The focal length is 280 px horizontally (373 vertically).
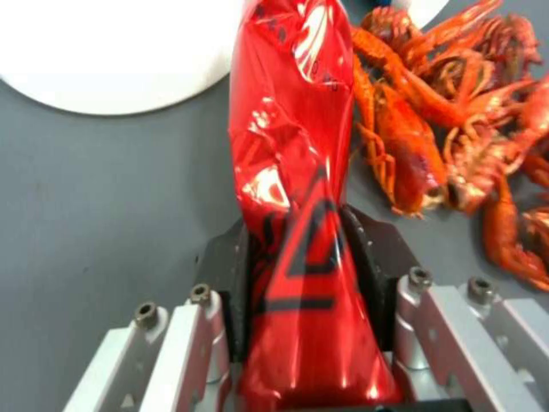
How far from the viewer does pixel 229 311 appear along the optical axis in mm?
84

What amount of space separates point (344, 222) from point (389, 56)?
0.283 ft

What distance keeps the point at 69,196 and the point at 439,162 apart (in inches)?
6.97

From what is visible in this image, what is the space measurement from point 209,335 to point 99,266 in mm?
72

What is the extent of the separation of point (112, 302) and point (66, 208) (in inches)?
1.79

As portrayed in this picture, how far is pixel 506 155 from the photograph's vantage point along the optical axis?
0.464ft

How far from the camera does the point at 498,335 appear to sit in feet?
0.23

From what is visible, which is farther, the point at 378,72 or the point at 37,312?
the point at 378,72

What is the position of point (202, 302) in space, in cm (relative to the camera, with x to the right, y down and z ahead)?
(-2.1, 2.0, 8.0)

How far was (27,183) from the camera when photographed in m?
0.13

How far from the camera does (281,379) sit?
0.08m

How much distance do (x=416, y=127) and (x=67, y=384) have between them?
0.552ft

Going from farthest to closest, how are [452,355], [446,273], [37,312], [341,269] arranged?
1. [446,273]
2. [37,312]
3. [341,269]
4. [452,355]

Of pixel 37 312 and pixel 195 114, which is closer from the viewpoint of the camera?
pixel 37 312

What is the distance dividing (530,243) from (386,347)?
0.342ft

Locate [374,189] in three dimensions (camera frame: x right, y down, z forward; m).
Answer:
(0.055, -0.008, 0.152)

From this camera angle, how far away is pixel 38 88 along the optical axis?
14.7cm

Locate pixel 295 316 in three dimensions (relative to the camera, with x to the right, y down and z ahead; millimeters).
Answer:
(6, 24, 83)

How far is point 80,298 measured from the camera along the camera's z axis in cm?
11.5

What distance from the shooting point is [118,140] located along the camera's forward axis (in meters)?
0.15

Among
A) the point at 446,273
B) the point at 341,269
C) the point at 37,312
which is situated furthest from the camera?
the point at 446,273

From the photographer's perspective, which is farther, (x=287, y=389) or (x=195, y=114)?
(x=195, y=114)

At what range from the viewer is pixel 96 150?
145 millimetres
